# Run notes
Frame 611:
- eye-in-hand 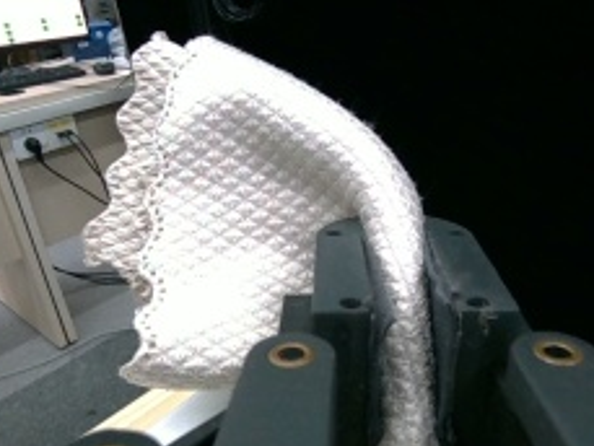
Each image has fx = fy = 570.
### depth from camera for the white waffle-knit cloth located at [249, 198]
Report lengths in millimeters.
About 128 millimetres.

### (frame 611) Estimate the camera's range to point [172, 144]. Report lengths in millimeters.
About 131 millimetres.

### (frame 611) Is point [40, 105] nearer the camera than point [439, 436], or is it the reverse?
Point [439, 436].

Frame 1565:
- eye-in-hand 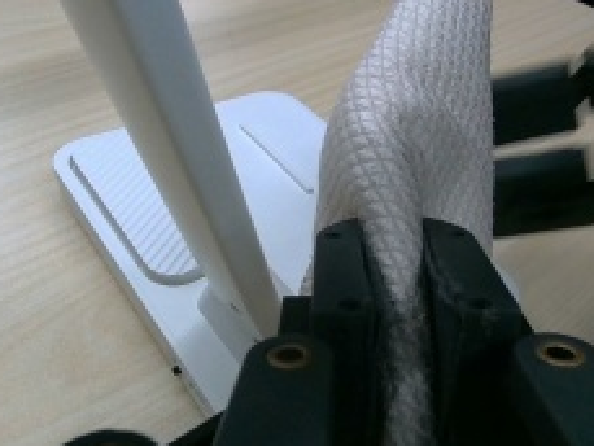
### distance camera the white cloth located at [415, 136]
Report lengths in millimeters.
About 102 millimetres.

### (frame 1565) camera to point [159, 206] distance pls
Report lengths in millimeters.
About 219 millimetres.

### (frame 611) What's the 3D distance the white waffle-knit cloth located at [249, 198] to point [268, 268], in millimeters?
About 16 millimetres.

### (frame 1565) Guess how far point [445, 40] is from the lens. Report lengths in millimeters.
About 116 millimetres.

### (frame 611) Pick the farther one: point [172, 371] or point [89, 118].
Point [89, 118].

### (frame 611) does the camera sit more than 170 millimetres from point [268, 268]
No.

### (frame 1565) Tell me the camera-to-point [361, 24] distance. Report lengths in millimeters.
About 393 millimetres.

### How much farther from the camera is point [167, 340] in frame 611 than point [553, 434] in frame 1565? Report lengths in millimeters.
66 millimetres.

